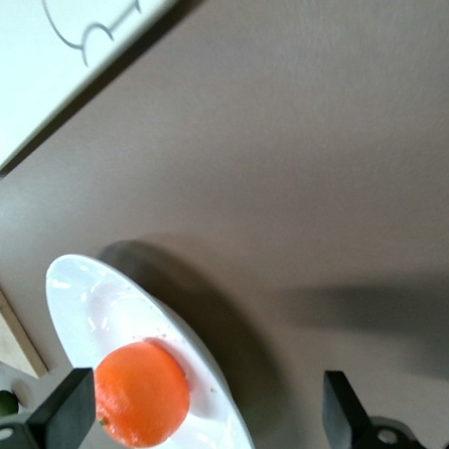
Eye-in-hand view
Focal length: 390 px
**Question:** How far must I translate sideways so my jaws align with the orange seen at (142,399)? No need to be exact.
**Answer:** Approximately 5 centimetres left.

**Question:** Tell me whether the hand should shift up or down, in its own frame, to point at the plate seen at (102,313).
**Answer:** It's down.

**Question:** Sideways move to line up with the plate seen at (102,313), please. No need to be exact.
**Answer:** Approximately 10 centimetres left.

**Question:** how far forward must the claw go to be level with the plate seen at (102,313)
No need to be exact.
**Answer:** Something like 16 centimetres.

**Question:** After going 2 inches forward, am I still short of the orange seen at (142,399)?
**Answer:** yes

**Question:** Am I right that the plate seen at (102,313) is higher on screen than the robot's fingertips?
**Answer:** Yes.

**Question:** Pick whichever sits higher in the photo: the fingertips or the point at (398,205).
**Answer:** The point at (398,205) is higher in the photo.

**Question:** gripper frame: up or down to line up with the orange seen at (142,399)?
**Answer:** Move down.

